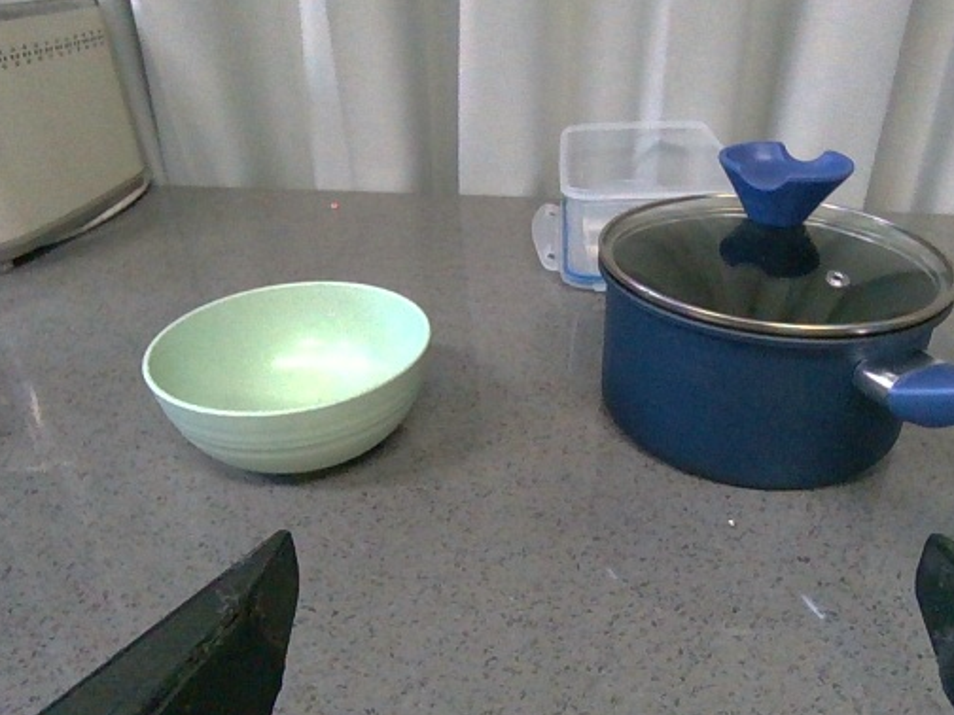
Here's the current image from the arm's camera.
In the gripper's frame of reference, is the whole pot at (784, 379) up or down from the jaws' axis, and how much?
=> Down 8.6 cm.
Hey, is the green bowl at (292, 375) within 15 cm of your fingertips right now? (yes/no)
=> No.
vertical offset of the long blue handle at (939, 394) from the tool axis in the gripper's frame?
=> Down 7.4 cm.
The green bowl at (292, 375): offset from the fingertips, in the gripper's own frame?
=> Left 14.1 cm, down 13.6 cm and forward 28.7 cm.
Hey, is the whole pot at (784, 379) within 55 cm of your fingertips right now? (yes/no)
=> Yes.
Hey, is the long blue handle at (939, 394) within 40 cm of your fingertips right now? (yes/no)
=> Yes.
